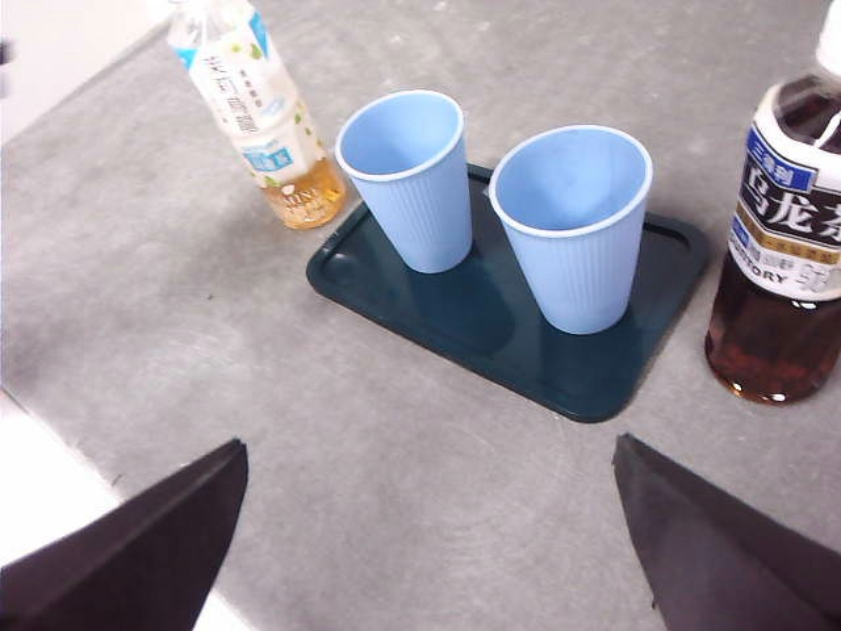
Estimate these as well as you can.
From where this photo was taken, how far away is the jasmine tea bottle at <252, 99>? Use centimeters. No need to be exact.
42
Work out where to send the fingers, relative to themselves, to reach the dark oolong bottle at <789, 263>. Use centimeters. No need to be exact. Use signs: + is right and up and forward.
(14, 0, 13)
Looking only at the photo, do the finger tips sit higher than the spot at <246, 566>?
yes
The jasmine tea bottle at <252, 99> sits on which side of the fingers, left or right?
left
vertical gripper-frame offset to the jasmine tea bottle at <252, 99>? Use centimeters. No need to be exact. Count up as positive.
6
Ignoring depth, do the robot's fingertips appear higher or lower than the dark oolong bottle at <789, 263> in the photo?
lower
